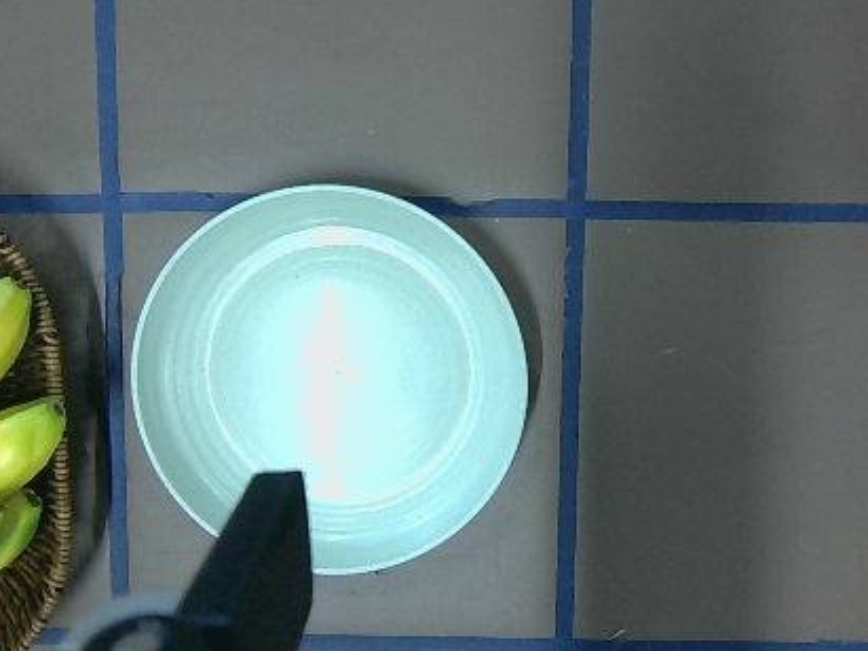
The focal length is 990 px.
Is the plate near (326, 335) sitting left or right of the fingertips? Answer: The answer is left.
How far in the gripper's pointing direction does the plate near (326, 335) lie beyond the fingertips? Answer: 34.1 cm.
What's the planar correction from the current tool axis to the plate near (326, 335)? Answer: It's 12.6 cm to the left and 7.6 cm down.
